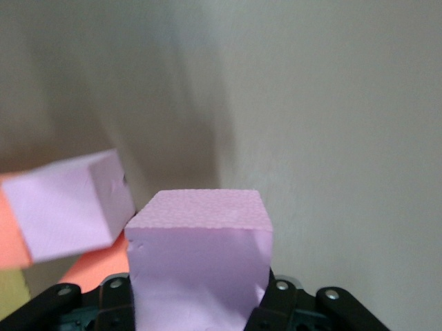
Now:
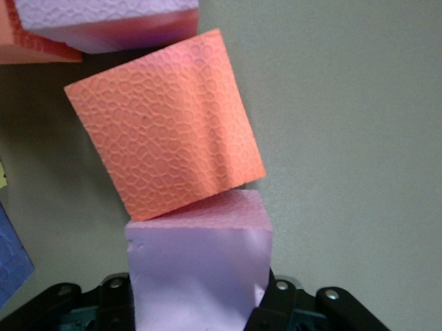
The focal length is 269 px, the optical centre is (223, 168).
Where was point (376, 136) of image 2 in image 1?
hidden
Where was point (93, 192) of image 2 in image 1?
hidden
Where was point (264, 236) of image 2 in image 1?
moved
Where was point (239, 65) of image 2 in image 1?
hidden
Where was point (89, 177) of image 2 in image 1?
hidden
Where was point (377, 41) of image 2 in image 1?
hidden
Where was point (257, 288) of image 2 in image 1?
moved
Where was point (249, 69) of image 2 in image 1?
hidden
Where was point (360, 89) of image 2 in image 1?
hidden
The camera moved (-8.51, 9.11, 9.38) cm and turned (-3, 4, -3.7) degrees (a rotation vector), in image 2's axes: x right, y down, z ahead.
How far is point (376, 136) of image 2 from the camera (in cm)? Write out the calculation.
In image 1: hidden, so can't triangulate
Estimated depth ~ 17.6 cm
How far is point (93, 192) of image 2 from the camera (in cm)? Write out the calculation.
In image 1: hidden, so can't triangulate
Estimated depth ~ 16.7 cm
